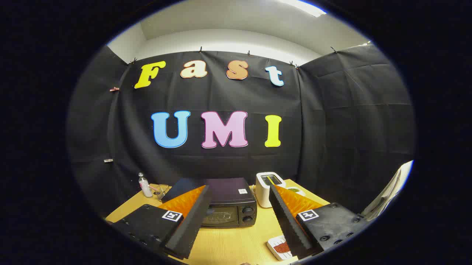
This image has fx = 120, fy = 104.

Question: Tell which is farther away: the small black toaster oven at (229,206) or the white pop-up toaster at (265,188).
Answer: The white pop-up toaster

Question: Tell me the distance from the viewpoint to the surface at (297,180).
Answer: 107.8 cm

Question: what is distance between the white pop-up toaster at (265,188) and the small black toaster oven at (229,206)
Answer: 22.2 cm

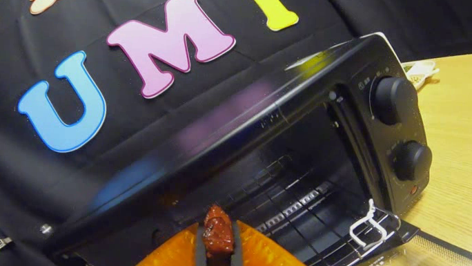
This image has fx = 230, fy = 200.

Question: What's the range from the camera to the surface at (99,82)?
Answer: 61.1 cm

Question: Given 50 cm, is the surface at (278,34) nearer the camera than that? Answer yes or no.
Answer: No

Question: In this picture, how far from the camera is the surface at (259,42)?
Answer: 71.9 cm

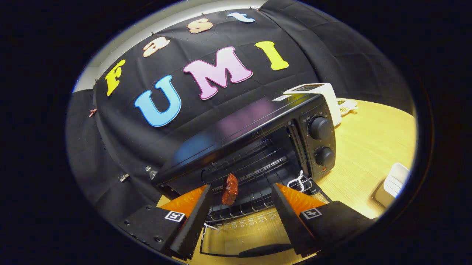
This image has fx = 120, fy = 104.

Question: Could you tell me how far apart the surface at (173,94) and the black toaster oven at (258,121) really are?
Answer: 69.0 cm

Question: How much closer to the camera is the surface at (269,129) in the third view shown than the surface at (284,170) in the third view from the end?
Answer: 88.1 cm

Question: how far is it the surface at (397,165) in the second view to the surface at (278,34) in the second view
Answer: 72.8 cm

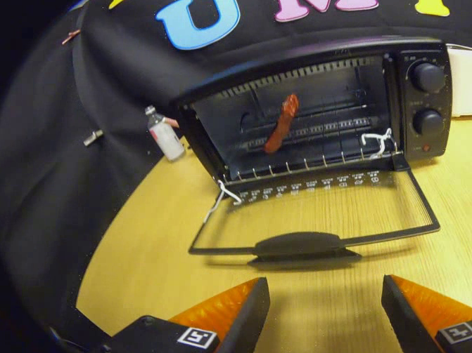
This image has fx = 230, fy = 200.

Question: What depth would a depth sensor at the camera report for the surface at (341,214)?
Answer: 24.5 cm

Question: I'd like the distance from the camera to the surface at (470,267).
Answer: 10.8 cm

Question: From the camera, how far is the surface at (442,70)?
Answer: 14.1 cm

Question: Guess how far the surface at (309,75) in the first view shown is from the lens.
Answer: 97.9 cm

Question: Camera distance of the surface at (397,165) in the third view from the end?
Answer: 15.0 cm

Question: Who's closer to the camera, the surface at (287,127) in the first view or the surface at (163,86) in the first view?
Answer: The surface at (163,86) in the first view

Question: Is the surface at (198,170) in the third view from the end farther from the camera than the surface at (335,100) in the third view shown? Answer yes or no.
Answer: No

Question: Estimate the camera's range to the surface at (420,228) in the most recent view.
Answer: 14.7 cm

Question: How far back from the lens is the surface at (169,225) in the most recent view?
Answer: 40.1 cm

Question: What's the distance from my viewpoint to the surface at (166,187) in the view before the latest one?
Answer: 16.7 cm

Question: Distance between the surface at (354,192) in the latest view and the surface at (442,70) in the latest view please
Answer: 20.6 cm

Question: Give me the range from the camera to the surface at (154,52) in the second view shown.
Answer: 64.8 cm

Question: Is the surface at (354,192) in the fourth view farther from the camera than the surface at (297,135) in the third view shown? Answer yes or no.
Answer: Yes

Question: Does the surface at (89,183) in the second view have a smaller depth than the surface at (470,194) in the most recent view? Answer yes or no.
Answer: No

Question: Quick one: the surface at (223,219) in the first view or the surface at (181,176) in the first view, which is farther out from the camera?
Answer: The surface at (181,176) in the first view

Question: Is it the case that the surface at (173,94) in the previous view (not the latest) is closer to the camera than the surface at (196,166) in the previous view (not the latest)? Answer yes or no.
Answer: No

